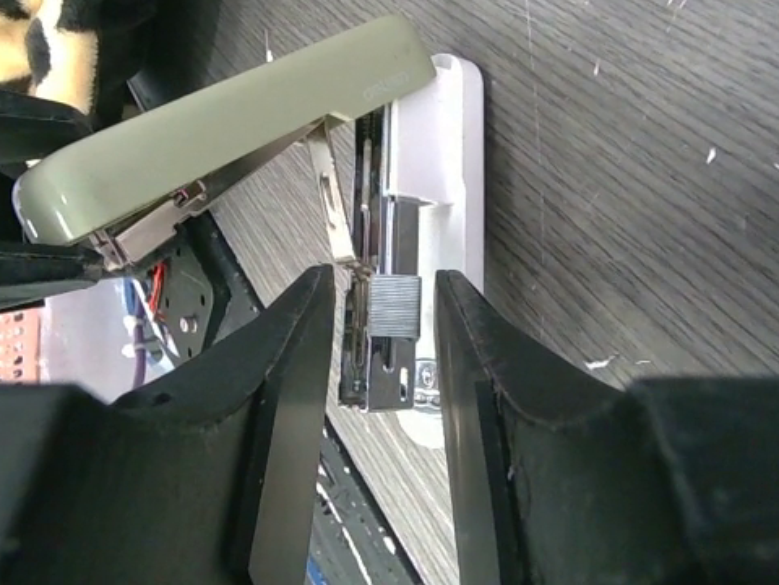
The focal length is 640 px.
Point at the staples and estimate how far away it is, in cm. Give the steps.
Location: (398, 304)
Edge pixels: (393, 275), (393, 337)
Apparent size = 337 - 275 = 62 px
Physical size ≈ 1.4 cm
Depth = focal length * physical size / apparent size = 640 * 1.4 / 62 = 14.5 cm
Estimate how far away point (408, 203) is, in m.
0.159
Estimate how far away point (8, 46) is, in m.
0.284
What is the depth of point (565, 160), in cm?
16.0
